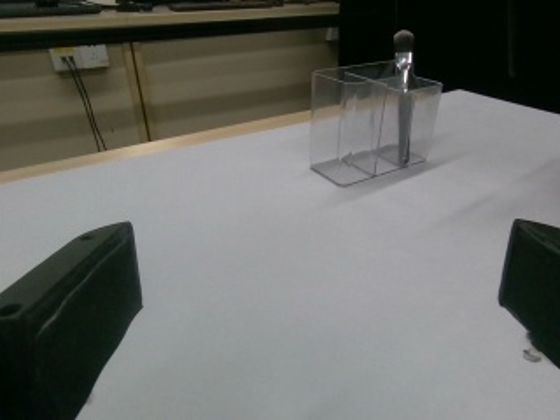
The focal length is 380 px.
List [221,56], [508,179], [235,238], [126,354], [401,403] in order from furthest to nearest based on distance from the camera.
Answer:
[221,56] → [508,179] → [235,238] → [126,354] → [401,403]

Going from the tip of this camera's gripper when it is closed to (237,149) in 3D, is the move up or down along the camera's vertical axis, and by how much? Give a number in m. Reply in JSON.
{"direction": "up", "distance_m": 0.079}

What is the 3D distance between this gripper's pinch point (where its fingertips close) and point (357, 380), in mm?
117

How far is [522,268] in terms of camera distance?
0.271ft

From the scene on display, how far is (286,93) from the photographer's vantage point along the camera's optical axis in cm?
178.8

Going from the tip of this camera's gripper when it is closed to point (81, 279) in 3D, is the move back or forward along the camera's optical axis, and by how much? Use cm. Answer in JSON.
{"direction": "back", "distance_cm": 4.8}

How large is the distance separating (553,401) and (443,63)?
3.702 feet

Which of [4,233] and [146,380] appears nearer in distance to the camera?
[146,380]

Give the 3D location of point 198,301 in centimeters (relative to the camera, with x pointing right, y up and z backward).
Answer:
(-5.2, -5.9, -24.2)

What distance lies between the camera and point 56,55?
122.3 cm

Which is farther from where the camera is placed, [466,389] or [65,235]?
[65,235]

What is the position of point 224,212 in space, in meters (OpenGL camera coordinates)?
(-0.048, -0.002, -0.334)

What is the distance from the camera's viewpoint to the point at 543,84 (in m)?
0.888

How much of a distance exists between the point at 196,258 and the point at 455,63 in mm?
1082

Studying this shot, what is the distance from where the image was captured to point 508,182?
14.99 inches

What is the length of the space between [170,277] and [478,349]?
7.71 inches

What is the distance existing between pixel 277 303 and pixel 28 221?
23.2 centimetres

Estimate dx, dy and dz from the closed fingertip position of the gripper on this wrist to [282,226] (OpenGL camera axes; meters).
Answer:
(-0.008, -0.006, -0.202)

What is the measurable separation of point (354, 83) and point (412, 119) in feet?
0.287

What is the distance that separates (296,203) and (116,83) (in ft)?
4.193

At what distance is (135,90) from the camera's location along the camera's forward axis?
4.673 feet

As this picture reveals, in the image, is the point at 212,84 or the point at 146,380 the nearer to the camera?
the point at 146,380

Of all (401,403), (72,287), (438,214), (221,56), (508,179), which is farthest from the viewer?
(221,56)

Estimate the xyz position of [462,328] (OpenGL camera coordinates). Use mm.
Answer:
(108, -70, -223)

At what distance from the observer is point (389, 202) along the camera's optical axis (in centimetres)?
34.8

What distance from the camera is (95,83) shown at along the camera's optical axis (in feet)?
4.374

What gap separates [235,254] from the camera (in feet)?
0.932
